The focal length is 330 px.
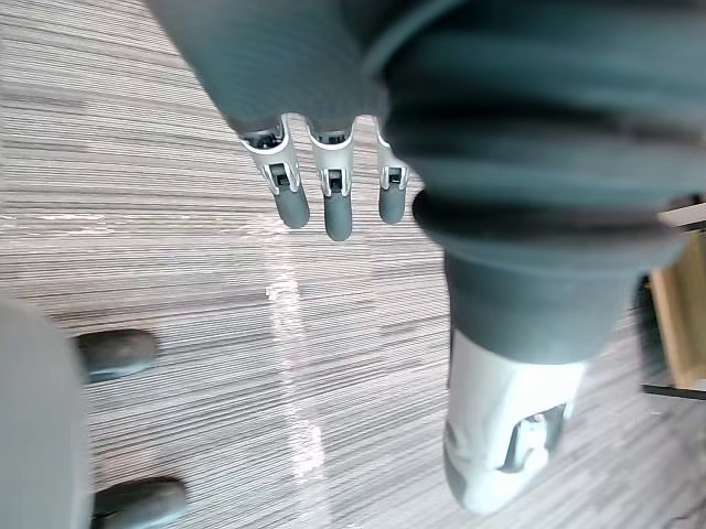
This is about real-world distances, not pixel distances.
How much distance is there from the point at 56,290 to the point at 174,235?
0.15 meters

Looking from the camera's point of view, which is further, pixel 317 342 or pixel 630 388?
pixel 630 388

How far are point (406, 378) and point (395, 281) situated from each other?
0.640 feet

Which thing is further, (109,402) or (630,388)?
(630,388)

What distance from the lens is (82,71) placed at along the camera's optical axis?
0.46m

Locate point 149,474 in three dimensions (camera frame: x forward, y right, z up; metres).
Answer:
(0.451, -0.291, -0.274)

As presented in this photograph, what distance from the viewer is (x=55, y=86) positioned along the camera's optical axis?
44.0cm

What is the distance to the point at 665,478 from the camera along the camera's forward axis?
118.1 centimetres

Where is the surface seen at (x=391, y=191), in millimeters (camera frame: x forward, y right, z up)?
(156, 13, 39)

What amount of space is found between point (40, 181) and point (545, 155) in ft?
1.94

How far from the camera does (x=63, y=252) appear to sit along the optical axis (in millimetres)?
428

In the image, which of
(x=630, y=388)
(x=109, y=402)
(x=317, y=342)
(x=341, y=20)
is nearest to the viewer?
(x=341, y=20)

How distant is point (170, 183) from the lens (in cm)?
49.3

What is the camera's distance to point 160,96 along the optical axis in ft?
1.63

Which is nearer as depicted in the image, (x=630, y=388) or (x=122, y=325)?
(x=122, y=325)

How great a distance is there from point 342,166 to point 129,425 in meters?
0.50

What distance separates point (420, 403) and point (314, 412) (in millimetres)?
227

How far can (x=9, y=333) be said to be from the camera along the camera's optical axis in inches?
6.96

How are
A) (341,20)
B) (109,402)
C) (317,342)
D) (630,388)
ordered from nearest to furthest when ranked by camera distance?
(341,20) → (109,402) → (317,342) → (630,388)

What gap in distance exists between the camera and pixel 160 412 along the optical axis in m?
0.46

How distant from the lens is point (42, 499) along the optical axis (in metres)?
0.17

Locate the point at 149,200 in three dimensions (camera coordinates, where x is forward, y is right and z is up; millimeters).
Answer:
(479, -308, 107)

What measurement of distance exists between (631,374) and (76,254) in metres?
1.51
